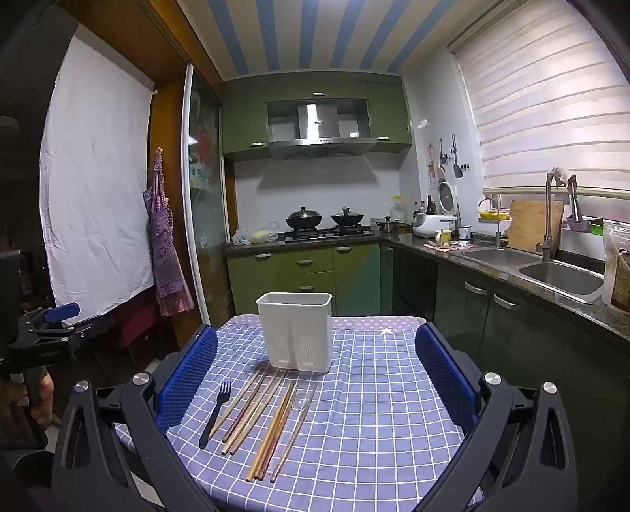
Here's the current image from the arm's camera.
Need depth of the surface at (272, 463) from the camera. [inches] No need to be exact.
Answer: Roughly 10 inches from the viewpoint.
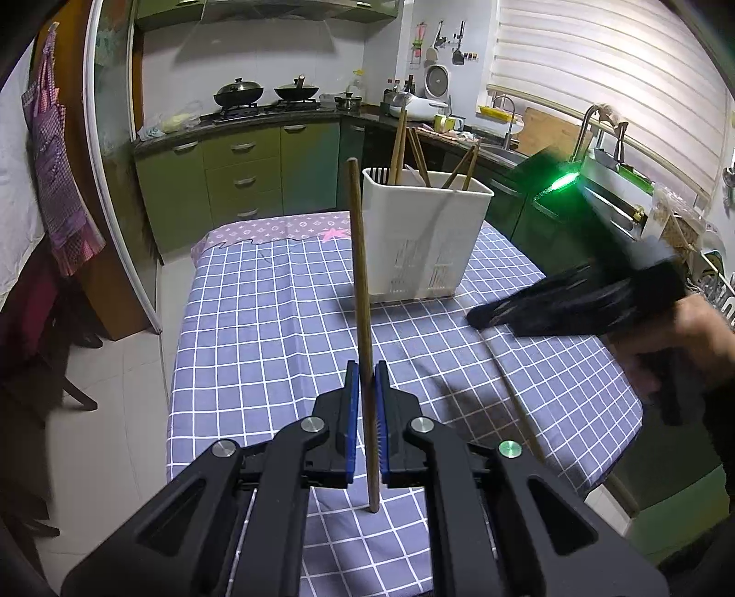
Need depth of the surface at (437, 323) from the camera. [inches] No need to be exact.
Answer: Roughly 14 inches from the viewpoint.
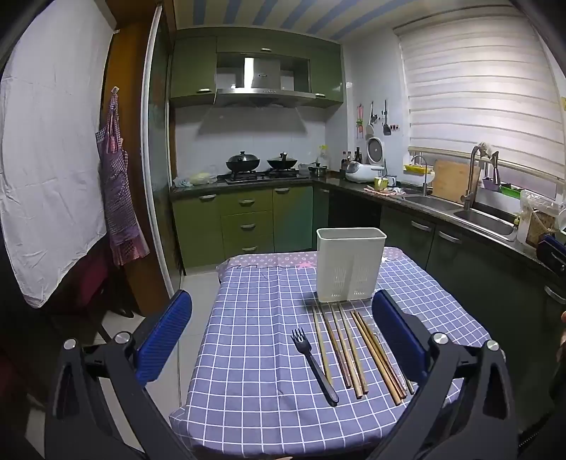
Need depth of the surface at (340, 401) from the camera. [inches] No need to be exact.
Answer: Roughly 9 inches from the viewpoint.
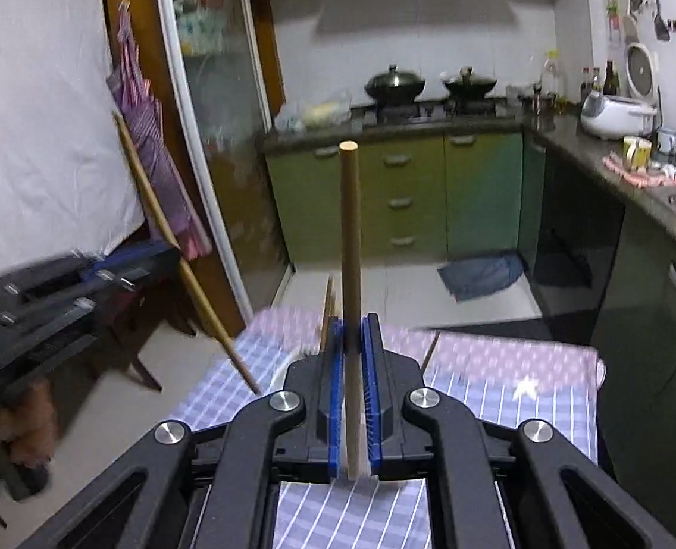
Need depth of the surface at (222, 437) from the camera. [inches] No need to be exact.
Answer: Roughly 3 inches from the viewpoint.
